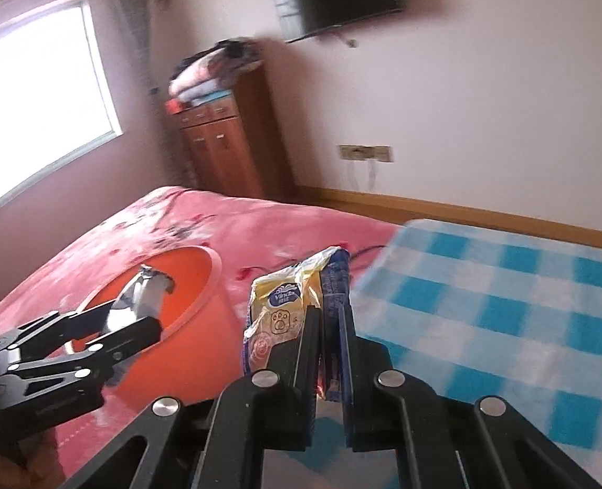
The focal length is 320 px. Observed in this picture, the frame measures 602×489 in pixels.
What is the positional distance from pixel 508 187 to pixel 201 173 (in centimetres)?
227.3

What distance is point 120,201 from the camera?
8.090 ft

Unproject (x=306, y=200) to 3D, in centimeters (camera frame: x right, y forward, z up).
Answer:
(3.6, 229.3, 31.5)

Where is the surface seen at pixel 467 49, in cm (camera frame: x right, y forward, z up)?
(67.7, 104.0, 82.2)

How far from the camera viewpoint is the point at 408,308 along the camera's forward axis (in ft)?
1.247

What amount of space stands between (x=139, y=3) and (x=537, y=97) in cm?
297.3

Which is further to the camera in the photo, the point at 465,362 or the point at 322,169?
the point at 322,169

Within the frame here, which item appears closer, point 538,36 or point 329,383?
point 329,383

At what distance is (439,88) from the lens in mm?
1244

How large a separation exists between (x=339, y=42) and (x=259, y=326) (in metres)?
1.709

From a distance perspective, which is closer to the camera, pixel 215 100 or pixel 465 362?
pixel 465 362

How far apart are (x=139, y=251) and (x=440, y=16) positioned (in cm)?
151.4

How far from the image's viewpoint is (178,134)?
101.69 inches

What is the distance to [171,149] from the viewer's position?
2687 mm

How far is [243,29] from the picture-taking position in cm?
182.0

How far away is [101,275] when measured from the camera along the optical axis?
97.6cm

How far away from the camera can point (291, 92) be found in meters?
1.877

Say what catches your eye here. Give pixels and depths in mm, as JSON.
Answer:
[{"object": "bottle", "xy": [143, 302], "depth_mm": 194}, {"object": "wooden cabinet", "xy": [232, 139], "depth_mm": 2049}, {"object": "pink floral bed", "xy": [206, 223], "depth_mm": 1047}, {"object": "blue-and-white checked cloth", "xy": [568, 349], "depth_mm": 242}, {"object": "yellow snack wrapper", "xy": [289, 307], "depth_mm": 142}]
